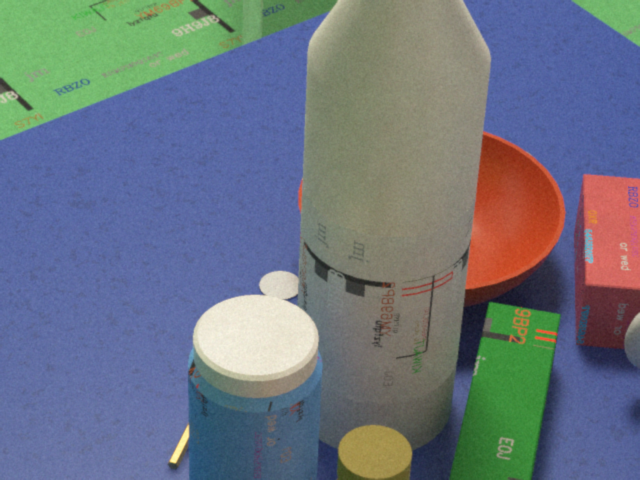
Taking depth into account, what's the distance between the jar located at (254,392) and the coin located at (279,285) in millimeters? 243
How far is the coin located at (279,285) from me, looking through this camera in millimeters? 1151
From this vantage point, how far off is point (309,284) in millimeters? 1002
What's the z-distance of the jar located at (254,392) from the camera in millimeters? 912
